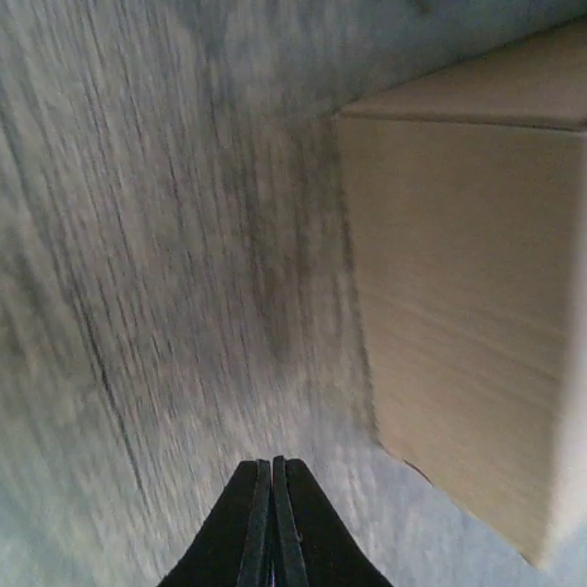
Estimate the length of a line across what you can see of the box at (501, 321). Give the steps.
Actual size ≈ 10.9 cm
Edges: (501, 49), (501, 533)
Size in pixels = 533 - 49 = 484 px
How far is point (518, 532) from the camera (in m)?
0.106
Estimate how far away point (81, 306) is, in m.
0.084
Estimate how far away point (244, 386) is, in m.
0.109
